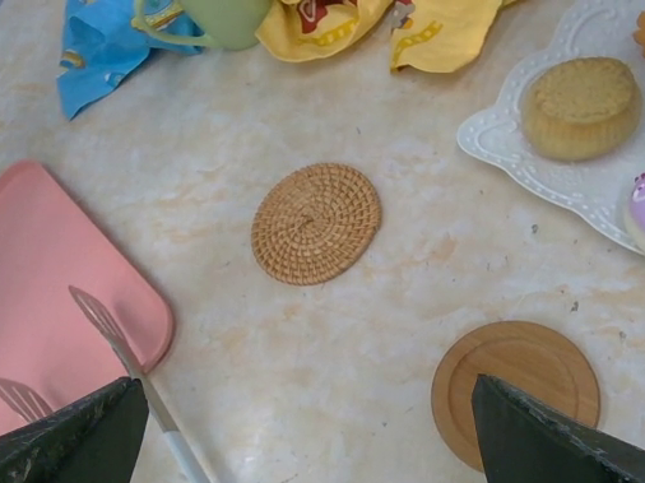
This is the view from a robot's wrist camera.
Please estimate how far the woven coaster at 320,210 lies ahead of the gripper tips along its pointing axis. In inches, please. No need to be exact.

9

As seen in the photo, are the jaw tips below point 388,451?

no

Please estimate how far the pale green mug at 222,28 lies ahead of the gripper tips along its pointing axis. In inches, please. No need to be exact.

16

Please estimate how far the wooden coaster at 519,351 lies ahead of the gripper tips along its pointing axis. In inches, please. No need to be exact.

4

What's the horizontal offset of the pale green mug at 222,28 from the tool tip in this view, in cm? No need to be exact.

left: 8

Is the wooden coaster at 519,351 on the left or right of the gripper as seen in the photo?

right

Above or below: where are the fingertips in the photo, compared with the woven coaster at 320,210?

below

